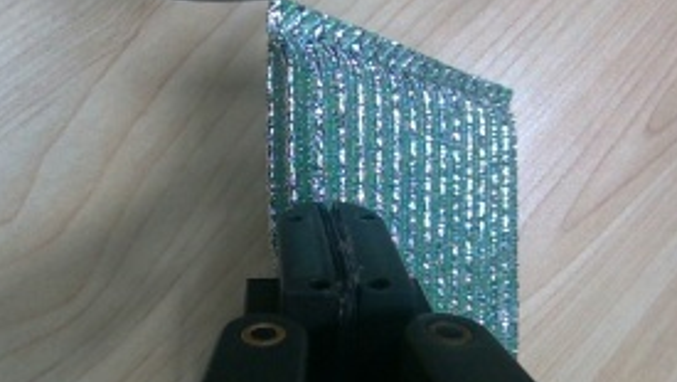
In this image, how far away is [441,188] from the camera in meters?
0.156

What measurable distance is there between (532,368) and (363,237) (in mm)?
113

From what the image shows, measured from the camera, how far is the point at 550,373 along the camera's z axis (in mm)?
182

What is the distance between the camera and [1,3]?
126 millimetres

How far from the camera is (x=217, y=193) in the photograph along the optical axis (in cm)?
14.4

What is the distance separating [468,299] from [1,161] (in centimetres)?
13.2

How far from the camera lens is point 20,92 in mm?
127

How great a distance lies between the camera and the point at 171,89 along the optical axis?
141 millimetres

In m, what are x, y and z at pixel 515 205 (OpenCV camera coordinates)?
(0.054, 0.005, 0.173)

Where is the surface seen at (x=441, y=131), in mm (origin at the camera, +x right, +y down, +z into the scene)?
(29, -16, 157)

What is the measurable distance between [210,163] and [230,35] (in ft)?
0.117

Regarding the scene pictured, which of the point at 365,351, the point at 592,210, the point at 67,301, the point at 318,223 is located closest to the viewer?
the point at 365,351

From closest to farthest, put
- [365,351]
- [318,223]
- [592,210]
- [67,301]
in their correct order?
[365,351]
[318,223]
[67,301]
[592,210]

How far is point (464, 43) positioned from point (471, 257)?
67 millimetres

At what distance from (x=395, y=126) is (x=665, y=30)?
12.3cm

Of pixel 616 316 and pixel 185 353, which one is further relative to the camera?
pixel 616 316

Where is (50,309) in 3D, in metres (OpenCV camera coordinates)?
(-0.073, 0.030, 0.126)

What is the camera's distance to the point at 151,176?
0.137m

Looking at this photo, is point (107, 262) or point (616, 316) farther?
point (616, 316)

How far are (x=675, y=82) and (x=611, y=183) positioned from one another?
46mm

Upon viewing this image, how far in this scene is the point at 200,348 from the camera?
0.458 ft

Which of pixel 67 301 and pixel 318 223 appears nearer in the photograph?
pixel 318 223

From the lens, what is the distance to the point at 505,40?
181 mm
